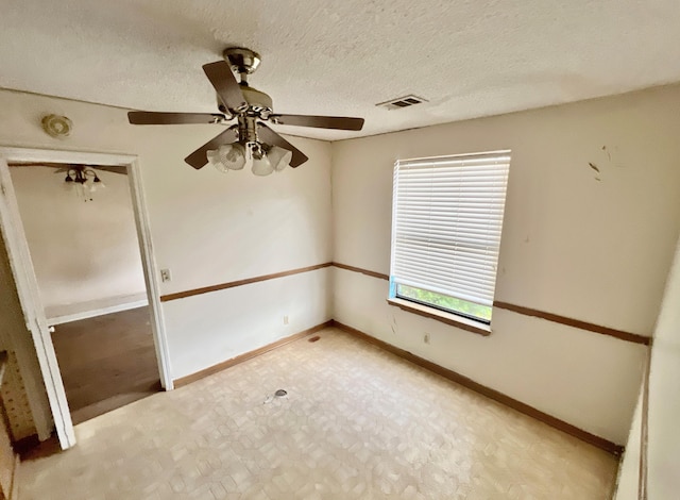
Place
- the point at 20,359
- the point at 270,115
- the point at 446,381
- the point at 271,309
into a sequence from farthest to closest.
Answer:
the point at 271,309
the point at 446,381
the point at 20,359
the point at 270,115

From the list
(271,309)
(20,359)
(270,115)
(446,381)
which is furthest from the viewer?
(271,309)

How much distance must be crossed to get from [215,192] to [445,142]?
82.3 inches

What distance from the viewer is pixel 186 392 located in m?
2.51

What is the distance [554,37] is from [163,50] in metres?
1.58

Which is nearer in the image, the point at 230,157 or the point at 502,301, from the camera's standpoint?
the point at 230,157

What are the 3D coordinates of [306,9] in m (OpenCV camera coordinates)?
(-0.11, -0.79, 0.93)

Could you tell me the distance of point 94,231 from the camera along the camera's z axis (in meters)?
4.07

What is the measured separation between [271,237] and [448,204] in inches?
71.2

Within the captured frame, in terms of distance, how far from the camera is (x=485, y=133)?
2209mm

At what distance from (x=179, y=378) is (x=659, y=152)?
3.82 m

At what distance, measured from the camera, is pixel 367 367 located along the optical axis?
288 centimetres

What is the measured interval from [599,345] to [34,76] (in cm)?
367

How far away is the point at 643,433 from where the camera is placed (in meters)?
1.12

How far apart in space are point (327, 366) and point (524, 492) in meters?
1.74

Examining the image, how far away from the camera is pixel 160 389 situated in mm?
2533

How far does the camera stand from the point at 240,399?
7.92 feet

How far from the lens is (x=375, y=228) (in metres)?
3.12

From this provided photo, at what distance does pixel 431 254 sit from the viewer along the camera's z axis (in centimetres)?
270

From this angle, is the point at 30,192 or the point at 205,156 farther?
the point at 30,192

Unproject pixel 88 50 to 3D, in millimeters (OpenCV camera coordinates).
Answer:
(-1069, -847, 1198)

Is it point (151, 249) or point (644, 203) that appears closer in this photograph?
point (644, 203)

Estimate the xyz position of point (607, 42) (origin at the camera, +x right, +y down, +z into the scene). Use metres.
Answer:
(1.03, -0.80, 1.09)
